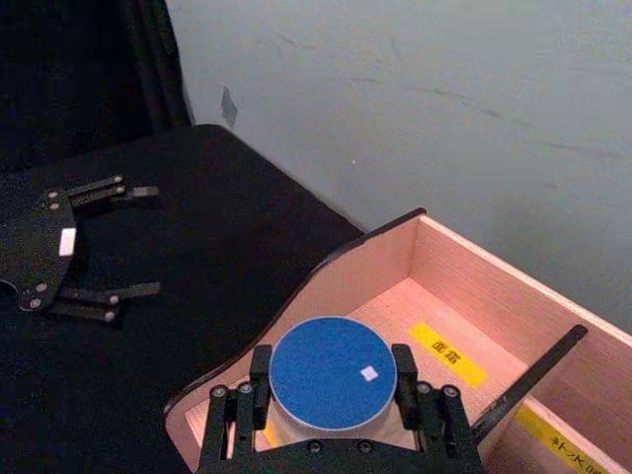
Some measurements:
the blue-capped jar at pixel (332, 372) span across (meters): 0.046
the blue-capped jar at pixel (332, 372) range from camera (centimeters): 14.1
